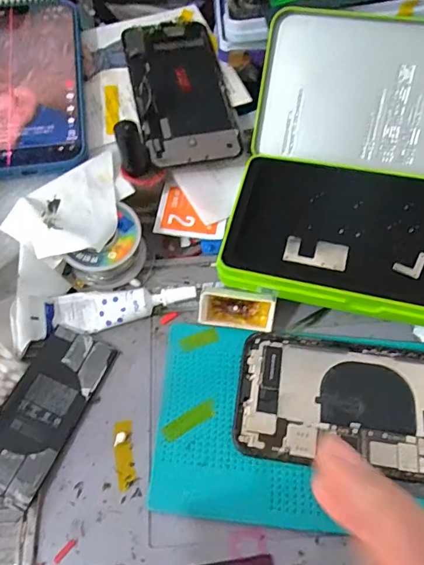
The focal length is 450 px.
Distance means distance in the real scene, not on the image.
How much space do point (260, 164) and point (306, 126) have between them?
4.6 centimetres

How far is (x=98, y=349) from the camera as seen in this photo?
0.955 ft

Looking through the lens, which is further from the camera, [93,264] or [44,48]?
[44,48]

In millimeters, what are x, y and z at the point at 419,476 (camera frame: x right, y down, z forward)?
(111, 104, 240)

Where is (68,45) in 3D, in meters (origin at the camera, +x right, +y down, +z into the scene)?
(-0.114, -0.188, 0.357)

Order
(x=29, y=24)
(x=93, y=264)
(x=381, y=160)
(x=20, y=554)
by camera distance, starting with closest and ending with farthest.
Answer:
(x=20, y=554)
(x=93, y=264)
(x=381, y=160)
(x=29, y=24)

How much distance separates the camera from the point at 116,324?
0.30m

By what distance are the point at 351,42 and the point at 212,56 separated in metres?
0.11

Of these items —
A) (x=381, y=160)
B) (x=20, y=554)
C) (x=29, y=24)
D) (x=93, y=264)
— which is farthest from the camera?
(x=29, y=24)

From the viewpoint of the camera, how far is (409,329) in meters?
0.29

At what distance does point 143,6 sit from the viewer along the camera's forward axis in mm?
410

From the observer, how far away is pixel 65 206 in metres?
0.30

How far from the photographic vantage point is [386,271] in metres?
0.28

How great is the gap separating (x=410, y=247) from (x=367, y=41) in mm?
145

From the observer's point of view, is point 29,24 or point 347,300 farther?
point 29,24

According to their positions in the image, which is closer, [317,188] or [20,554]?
[20,554]

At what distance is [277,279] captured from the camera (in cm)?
28.6

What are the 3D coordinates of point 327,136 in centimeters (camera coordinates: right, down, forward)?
(8.5, -10.7, 32.9)

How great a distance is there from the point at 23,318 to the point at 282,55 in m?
0.25

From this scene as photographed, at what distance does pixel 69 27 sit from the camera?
36.4 cm

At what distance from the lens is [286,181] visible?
0.32 m

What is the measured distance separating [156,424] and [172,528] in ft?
0.18

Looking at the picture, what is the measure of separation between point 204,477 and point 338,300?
131 millimetres
